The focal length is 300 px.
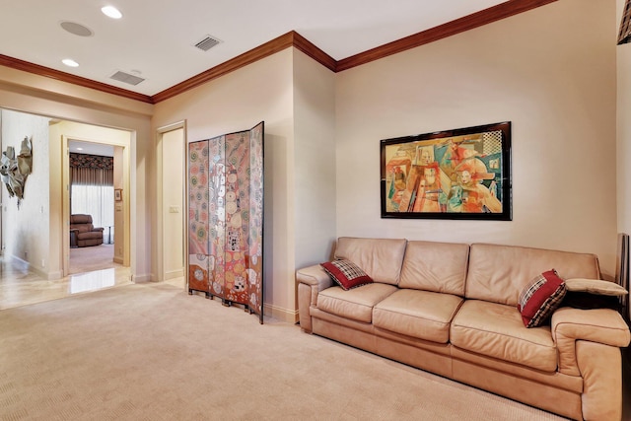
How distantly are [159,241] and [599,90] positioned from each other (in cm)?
563

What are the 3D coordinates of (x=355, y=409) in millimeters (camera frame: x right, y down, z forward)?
(243, 1214, 1852)

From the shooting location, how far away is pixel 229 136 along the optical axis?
3746 mm

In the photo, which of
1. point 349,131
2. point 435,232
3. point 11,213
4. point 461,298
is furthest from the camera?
point 11,213

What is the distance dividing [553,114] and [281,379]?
9.99ft

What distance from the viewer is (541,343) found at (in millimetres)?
1781

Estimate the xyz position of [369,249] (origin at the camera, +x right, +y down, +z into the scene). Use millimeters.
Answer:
(578, 424, 3264)

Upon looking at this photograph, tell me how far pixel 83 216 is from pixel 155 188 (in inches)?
261

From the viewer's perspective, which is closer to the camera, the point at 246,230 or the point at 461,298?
the point at 461,298

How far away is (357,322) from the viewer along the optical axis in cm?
256

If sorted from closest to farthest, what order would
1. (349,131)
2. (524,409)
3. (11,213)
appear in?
(524,409), (349,131), (11,213)

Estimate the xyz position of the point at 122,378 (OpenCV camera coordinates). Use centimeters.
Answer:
(-140, 121, 220)

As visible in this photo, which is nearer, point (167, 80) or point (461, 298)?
point (461, 298)

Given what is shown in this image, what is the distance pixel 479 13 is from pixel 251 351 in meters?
3.69

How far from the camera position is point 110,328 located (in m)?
3.07

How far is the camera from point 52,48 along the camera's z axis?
3441 millimetres

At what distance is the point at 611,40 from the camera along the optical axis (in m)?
2.36

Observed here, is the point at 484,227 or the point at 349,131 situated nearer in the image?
the point at 484,227

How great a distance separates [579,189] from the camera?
8.08ft

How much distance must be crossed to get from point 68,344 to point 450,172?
389cm

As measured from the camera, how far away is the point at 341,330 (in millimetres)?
2684

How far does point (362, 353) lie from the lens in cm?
255

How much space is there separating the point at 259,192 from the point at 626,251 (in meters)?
3.00
